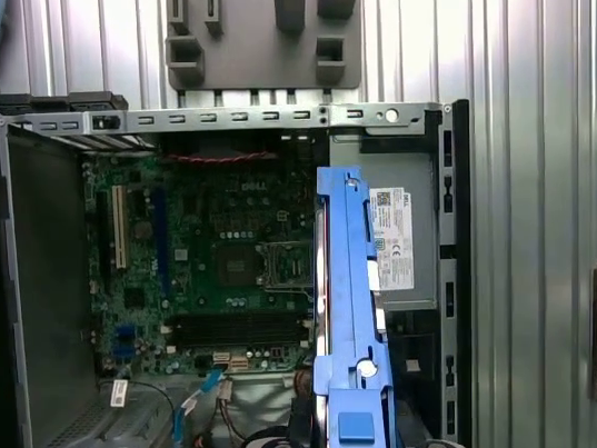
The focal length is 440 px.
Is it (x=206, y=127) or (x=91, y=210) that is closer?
(x=206, y=127)

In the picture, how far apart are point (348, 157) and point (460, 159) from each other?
0.082 m

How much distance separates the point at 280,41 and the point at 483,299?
1.194 feet

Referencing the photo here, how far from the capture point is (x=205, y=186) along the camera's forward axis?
1.553 ft

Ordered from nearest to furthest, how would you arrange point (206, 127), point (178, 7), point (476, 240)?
point (206, 127) → point (178, 7) → point (476, 240)

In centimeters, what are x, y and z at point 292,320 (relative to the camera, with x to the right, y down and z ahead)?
(-0.6, 10.4, 47.0)

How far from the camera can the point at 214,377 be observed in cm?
43.3

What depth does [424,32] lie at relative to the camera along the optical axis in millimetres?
487

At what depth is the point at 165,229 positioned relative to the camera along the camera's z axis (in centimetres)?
47.2

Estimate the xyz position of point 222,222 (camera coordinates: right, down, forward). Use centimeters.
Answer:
(-8.0, -0.1, 47.1)

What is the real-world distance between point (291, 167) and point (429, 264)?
0.655 feet

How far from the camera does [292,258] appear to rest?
471 millimetres

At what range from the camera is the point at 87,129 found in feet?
1.039

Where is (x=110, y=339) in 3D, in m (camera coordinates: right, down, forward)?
(-0.203, 0.125, 0.475)

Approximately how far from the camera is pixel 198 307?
47.4cm

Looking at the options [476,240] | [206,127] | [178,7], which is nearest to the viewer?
[206,127]

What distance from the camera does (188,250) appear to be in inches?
18.66

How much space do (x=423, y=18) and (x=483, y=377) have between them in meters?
0.411

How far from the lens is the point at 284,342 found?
0.471 metres

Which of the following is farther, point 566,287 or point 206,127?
point 566,287

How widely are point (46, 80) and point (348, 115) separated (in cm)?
36.2

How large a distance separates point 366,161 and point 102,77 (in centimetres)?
32.7

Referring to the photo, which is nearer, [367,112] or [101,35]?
[367,112]
